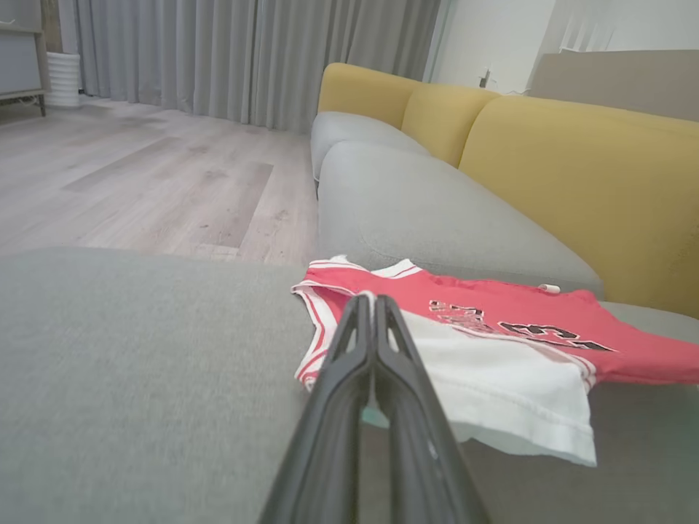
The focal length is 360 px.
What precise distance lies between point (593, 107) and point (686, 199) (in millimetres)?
490

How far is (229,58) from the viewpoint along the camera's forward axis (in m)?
3.228

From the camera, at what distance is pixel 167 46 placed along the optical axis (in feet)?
10.376

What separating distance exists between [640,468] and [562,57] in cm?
173.7

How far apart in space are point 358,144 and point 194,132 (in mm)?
1786

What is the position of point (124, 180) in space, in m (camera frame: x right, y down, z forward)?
(-0.979, -0.353, 1.595)

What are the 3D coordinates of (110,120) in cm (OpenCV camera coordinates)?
(-166.9, -99.0, 256.3)

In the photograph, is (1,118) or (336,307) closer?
(336,307)

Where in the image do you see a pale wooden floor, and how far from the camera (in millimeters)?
[87, 175], 1572 millimeters

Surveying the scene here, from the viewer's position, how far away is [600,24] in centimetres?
153.7

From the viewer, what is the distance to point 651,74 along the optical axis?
102.9 cm

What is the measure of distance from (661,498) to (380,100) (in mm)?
2756

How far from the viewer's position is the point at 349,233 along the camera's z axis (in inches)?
28.40

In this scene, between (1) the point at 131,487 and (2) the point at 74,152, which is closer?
(1) the point at 131,487

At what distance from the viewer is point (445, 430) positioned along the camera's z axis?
6.2cm

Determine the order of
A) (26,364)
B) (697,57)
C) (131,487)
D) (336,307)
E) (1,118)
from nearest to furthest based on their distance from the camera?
(131,487) < (26,364) < (336,307) < (697,57) < (1,118)

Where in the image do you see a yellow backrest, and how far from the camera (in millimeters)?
(633,189), 725 millimeters

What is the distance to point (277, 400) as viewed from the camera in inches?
9.75

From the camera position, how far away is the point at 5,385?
229mm
